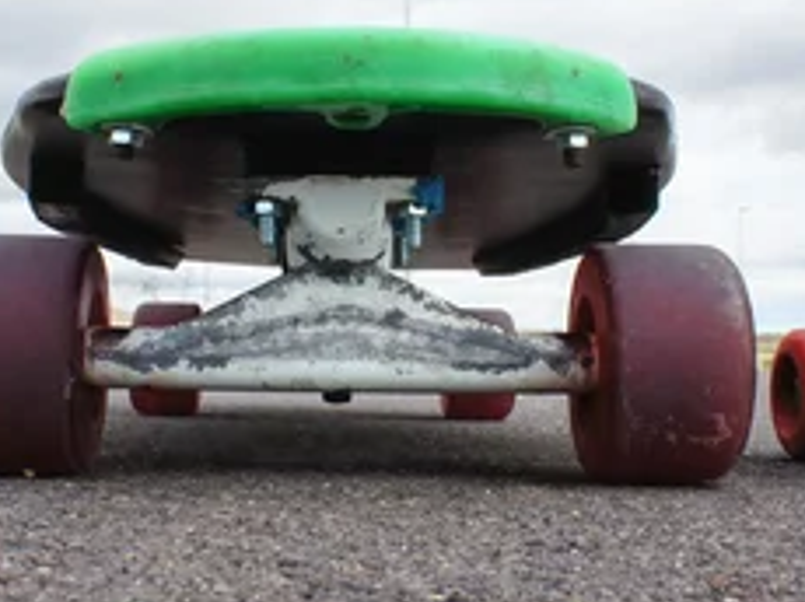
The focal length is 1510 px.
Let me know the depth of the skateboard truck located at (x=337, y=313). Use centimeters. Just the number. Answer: 42.3
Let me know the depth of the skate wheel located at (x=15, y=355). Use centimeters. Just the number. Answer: 41.3
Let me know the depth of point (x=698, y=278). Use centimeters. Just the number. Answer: 41.7
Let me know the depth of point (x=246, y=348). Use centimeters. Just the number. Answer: 41.7
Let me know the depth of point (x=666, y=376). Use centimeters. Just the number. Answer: 40.6
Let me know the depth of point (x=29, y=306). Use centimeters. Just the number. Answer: 41.5
